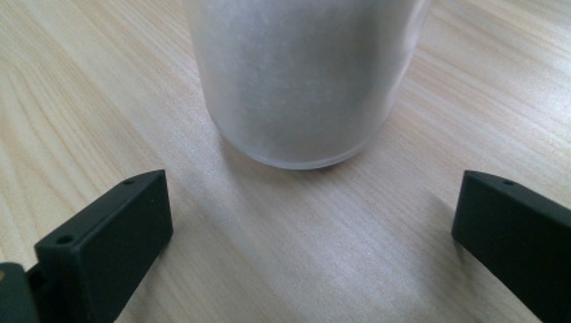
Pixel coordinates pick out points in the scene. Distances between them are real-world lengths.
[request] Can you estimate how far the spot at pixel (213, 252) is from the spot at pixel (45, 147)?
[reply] 0.104 m.
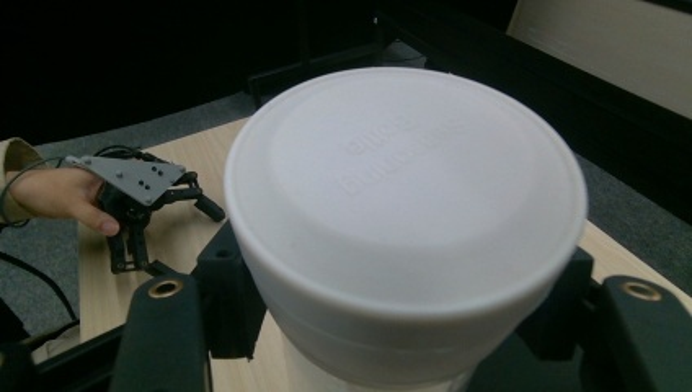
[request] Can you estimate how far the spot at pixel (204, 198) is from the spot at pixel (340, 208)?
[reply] 0.435 m.
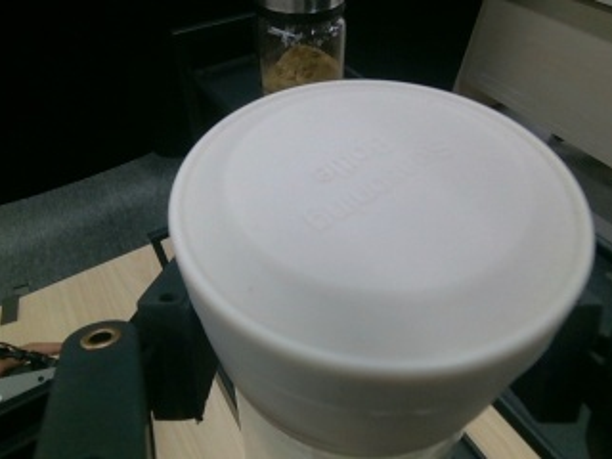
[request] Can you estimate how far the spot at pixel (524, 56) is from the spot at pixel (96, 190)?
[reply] 1.764 m.
